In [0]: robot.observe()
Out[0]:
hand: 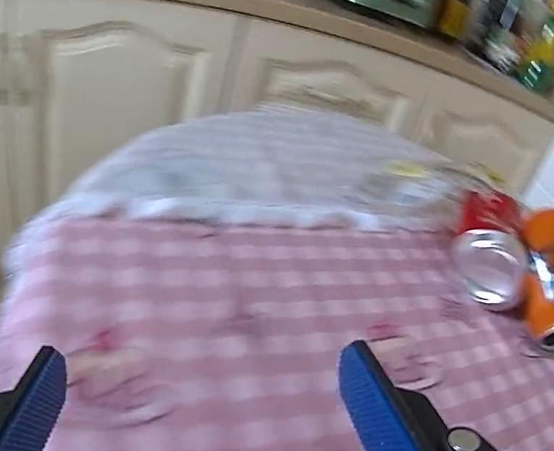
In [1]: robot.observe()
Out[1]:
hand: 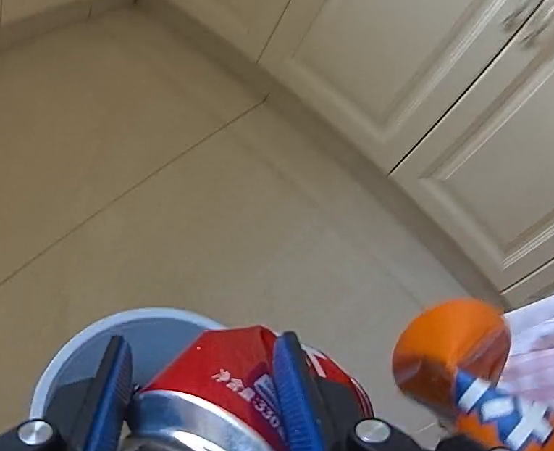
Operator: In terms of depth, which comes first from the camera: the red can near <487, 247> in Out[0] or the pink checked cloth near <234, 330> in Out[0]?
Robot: The pink checked cloth
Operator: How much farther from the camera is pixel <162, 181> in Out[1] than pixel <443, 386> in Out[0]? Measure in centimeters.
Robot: 59 centimeters
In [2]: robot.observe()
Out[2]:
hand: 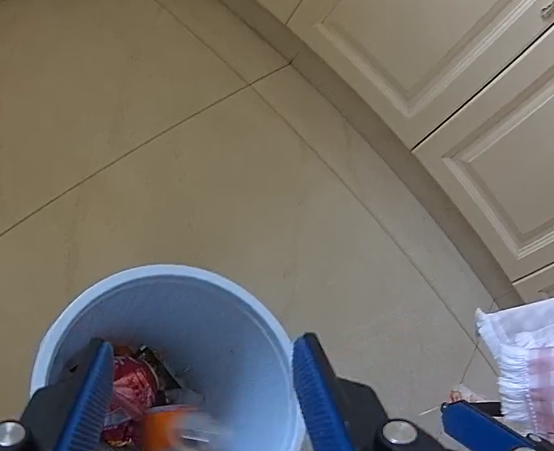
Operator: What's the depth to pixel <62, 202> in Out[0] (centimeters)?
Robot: 26 centimeters
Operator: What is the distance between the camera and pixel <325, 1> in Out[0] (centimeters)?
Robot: 90 centimeters
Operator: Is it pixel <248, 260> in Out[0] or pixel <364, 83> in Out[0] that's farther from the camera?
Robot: Pixel <364, 83> in Out[0]
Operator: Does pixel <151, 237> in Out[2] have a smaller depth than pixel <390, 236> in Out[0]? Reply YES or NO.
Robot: NO
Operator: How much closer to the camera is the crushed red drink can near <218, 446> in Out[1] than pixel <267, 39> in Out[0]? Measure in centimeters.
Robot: 64 centimeters
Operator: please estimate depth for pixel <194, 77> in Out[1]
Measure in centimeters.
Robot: 104 centimeters
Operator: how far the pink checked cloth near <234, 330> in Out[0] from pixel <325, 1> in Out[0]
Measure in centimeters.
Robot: 88 centimeters
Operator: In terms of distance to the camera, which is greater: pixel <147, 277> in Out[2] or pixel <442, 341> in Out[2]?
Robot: Pixel <442, 341> in Out[2]
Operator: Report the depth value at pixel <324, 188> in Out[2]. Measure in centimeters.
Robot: 91 centimeters
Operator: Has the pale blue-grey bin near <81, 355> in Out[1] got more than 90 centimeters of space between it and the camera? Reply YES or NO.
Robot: NO
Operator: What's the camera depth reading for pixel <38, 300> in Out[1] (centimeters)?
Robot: 60 centimeters
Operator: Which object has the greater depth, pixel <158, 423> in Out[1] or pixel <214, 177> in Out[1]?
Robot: Pixel <214, 177> in Out[1]
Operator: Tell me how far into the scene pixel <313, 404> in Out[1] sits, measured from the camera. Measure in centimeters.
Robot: 9 centimeters
